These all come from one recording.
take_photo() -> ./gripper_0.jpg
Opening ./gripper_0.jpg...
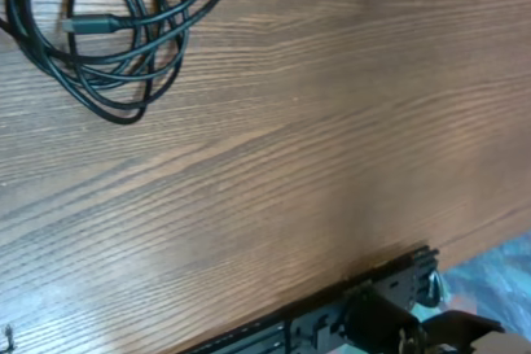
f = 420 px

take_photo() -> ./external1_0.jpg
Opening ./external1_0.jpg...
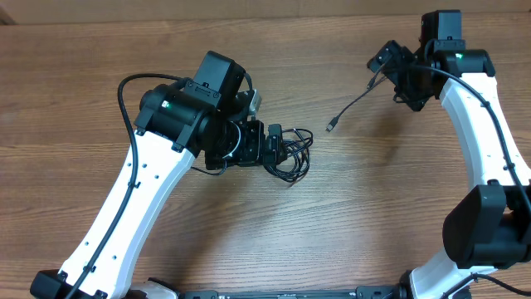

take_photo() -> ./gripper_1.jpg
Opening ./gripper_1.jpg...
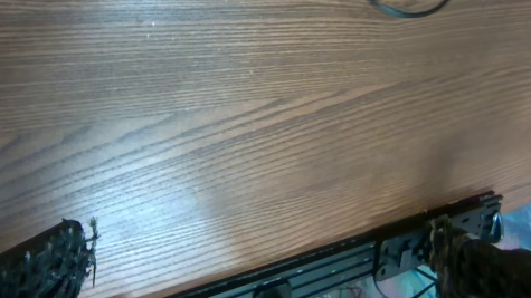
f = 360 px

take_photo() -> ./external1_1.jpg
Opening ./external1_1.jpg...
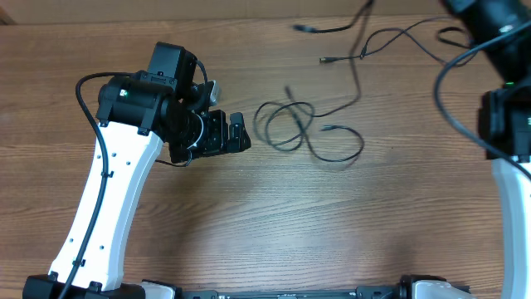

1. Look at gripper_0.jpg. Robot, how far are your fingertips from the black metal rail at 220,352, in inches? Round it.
14 inches
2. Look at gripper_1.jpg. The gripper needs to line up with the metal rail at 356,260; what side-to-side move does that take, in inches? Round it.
5 inches right
